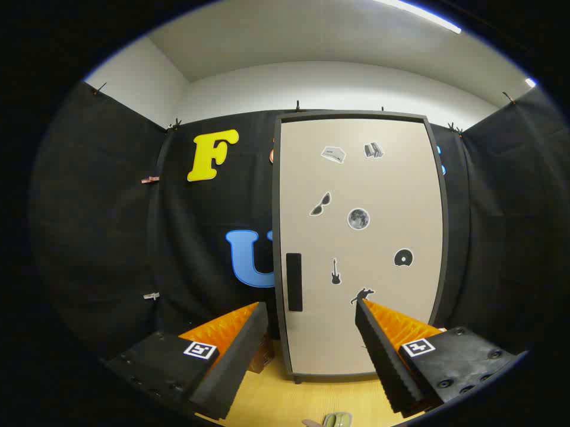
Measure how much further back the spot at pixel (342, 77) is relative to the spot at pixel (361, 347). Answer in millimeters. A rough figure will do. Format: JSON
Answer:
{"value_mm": 584}
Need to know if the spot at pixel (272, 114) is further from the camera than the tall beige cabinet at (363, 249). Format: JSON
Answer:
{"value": true}
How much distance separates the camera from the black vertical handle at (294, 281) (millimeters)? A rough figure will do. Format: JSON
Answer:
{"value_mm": 361}
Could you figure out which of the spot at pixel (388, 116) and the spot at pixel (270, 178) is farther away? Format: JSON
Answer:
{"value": "spot at pixel (270, 178)"}
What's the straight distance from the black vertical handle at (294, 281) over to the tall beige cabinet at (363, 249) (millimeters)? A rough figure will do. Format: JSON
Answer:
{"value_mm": 152}
